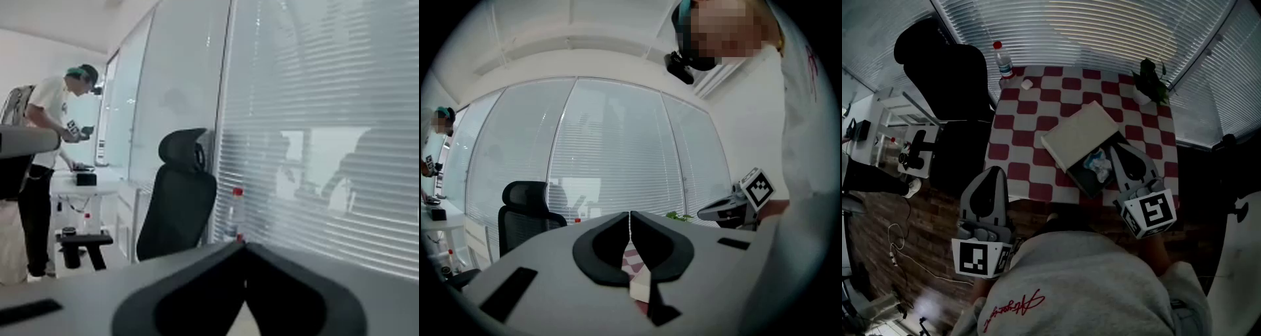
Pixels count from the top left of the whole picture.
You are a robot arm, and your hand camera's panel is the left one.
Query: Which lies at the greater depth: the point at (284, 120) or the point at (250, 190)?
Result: The point at (250, 190)
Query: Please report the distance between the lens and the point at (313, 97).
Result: 55.2 centimetres
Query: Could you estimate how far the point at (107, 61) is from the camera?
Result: 319.9 centimetres
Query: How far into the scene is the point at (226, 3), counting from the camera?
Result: 85.6 centimetres
